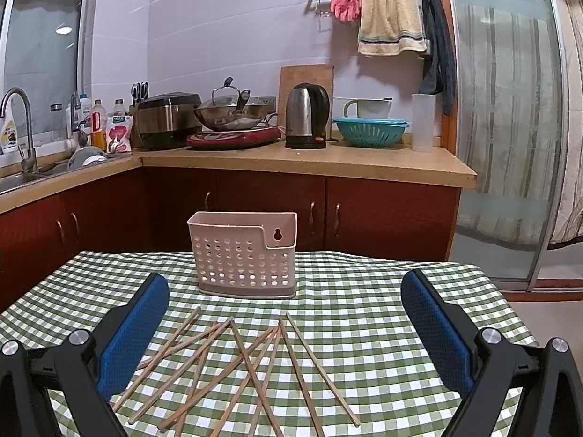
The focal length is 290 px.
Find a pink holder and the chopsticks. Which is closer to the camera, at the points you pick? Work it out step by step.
Pink holder: pixel (243, 255), depth ~ 47.7 cm
Chopsticks: pixel (241, 388), depth ~ 30.0 cm
Depths: 30.0 < 47.7
Answer: chopsticks
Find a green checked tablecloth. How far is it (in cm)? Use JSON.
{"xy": [375, 301], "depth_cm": 47.6}
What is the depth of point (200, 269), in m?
0.503
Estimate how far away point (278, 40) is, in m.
1.272
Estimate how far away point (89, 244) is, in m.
0.813
